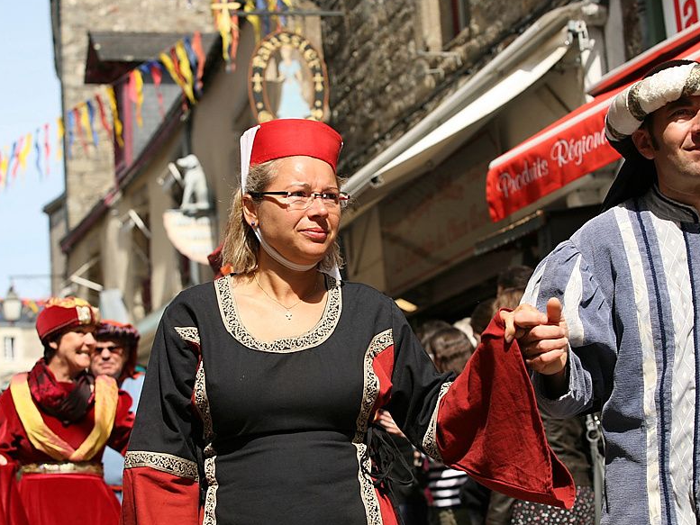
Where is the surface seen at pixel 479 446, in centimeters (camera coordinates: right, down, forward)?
(34, 48, 334)

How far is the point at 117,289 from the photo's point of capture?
83.4ft

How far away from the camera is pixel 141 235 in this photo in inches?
1001

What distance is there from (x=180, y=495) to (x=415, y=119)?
380 inches

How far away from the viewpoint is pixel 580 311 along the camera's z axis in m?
3.15

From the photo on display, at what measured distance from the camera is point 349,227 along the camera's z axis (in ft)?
52.2

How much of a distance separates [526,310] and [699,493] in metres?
0.60

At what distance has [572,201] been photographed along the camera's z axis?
30.3 feet

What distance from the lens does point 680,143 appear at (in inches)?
127

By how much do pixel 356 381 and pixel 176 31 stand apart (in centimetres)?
2671

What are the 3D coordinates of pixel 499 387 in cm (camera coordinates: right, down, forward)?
(38, 32, 321)

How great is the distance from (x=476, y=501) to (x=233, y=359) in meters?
3.51

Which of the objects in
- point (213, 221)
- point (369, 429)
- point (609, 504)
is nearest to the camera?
point (609, 504)

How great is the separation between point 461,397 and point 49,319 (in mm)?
3665

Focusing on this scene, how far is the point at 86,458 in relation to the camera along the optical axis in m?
6.40

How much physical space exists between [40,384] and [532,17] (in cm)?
527

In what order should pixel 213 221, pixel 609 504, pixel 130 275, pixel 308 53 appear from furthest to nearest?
pixel 130 275
pixel 213 221
pixel 308 53
pixel 609 504

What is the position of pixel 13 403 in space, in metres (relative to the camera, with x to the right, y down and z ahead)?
(-1.67, 0.70, 6.33)

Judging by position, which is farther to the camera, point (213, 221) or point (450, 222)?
point (213, 221)

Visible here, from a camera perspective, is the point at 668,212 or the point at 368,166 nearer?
the point at 668,212

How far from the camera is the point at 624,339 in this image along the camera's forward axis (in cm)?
314

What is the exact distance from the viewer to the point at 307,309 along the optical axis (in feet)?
11.8

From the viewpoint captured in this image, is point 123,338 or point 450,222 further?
point 450,222
